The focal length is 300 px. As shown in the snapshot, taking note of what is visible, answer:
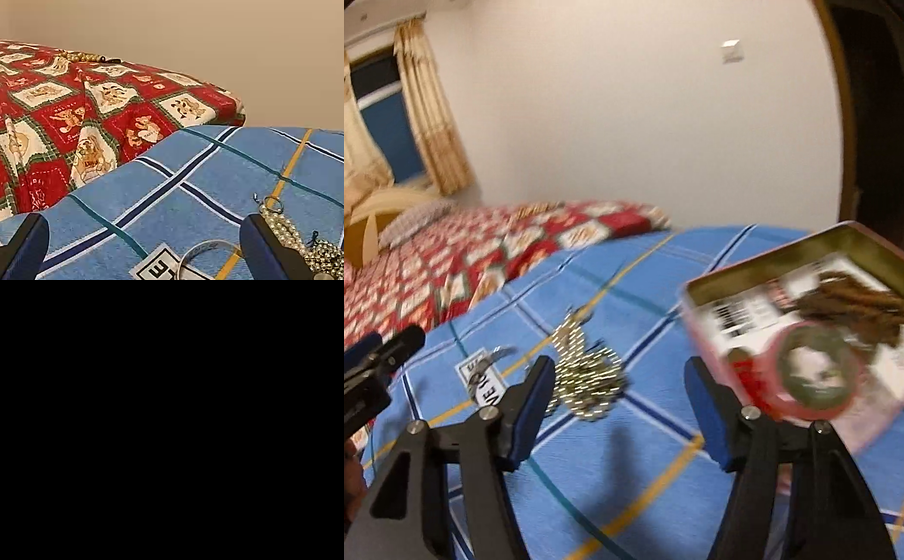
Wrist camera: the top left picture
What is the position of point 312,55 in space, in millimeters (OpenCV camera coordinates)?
(622, -365, 1186)

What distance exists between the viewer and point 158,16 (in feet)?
4.698

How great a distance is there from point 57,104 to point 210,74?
116.0cm

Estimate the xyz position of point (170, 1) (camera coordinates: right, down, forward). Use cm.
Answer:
(0.3, -67.4, 137.0)

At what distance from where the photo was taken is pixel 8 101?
37.1cm

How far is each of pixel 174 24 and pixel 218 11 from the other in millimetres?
239

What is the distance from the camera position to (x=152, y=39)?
150.3 centimetres

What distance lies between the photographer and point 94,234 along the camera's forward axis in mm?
195

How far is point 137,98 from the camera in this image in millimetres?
423

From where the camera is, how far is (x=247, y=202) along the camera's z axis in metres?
0.258

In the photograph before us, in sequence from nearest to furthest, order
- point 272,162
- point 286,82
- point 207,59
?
point 272,162
point 286,82
point 207,59

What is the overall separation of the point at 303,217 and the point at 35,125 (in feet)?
0.991

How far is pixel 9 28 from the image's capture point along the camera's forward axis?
1.951 m

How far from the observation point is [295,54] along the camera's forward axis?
4.012 feet

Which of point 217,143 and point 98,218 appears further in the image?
point 217,143

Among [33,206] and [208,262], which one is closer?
[208,262]

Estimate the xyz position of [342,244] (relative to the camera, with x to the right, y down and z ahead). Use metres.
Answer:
(0.147, 0.088, 0.218)

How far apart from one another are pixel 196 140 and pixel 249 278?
16.3 cm

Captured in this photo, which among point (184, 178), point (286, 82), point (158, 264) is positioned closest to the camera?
point (158, 264)

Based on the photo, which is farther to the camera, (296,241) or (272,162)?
(272,162)

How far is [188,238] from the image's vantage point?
0.712 ft

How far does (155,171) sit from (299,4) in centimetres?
118.3

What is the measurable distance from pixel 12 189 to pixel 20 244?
17.8 cm
